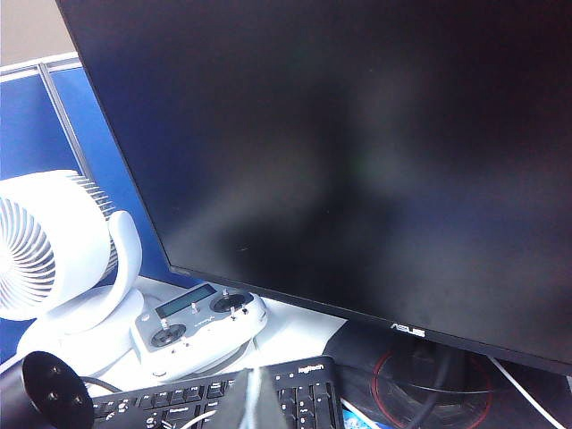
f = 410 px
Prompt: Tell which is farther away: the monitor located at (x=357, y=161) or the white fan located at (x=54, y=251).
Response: The white fan.

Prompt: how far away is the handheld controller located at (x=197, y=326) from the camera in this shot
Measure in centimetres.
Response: 53.7 cm.

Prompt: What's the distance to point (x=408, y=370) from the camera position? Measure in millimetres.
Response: 423 mm.

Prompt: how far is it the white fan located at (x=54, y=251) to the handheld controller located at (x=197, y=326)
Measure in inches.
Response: 8.4 in.

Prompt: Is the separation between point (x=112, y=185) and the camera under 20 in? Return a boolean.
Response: False

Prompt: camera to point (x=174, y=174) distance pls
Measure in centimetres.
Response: 40.9 cm.

